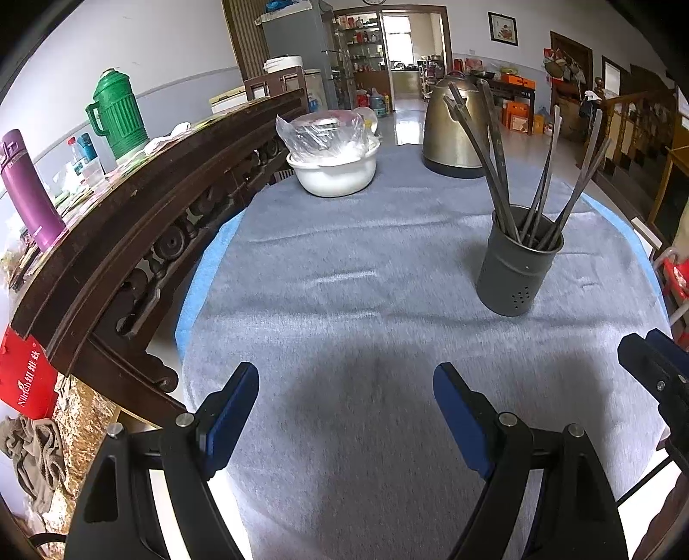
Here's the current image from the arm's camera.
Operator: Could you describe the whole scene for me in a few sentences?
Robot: A table covered with a grey cloth stands in a lived-in home, holding a white bowl with a plastic bag, a shiny metal kettle and a dark holder full of long, thin utensils. To the left is a dark carved wooden piece of furniture with a green jug and a purple bottle on top, and an open doorway leads to another room with shelves behind. Two black gripper parts with blue pads reach in from the bottom of the view.
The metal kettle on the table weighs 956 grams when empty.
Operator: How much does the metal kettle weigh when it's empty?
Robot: 956 grams
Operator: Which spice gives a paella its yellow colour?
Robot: Saffron
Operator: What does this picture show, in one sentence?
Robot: It shows a robot gripper's view over a cloth-covered table with a few household items on it, inside a cluttered home.
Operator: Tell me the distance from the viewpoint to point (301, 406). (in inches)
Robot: 9.2
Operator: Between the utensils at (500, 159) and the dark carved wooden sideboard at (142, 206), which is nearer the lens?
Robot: utensils
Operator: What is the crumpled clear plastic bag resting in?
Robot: The white bowl
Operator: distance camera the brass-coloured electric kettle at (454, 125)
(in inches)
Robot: 16.0
